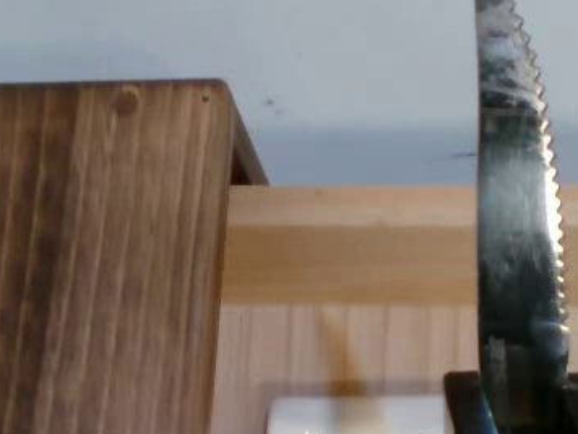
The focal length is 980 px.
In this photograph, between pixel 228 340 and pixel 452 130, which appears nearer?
pixel 228 340

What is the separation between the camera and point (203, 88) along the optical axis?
1.085ft

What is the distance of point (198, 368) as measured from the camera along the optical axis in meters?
0.291

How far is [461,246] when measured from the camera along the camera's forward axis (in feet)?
1.107

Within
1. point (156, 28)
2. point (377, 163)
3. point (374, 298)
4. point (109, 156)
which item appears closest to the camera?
point (109, 156)

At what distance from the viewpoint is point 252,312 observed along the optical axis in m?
0.413

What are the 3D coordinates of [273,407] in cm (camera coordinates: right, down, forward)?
(-0.6, 7.4, 38.0)

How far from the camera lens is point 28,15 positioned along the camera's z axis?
1.734 feet

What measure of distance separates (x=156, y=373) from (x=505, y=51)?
0.161m

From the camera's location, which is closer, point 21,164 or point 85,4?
point 21,164

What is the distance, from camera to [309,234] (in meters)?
0.335

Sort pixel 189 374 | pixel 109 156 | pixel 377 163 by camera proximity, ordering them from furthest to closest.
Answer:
1. pixel 377 163
2. pixel 109 156
3. pixel 189 374

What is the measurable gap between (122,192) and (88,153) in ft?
0.063

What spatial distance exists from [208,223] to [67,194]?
4.8 cm

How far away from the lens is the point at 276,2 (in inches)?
19.91

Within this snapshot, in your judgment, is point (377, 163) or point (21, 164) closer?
point (21, 164)

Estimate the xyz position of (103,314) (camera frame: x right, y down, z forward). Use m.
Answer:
(-0.057, 0.030, 0.303)

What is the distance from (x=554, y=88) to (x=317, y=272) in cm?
16.5

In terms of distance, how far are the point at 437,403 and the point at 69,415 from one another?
14.4cm

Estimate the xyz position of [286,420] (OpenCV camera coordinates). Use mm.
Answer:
(-1, 78, 374)

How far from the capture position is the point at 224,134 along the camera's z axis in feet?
1.067

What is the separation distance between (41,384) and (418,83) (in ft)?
0.817

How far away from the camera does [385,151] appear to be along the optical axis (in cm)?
46.0
